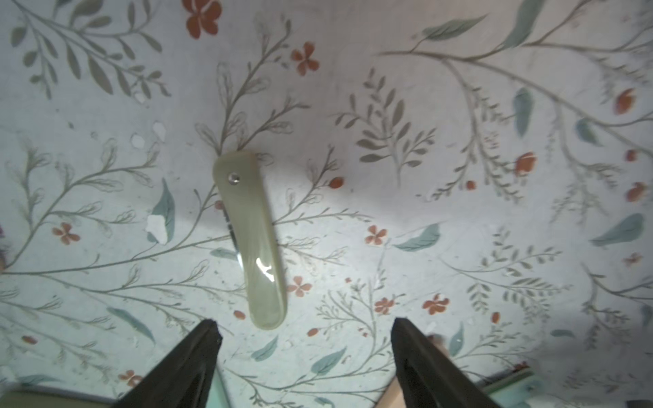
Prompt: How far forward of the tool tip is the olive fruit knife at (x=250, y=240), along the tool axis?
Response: 4.3 centimetres.

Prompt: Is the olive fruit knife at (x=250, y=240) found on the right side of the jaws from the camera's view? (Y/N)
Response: N

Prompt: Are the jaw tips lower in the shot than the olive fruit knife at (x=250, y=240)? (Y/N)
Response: Y.

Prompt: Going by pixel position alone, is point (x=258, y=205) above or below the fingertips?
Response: Above.

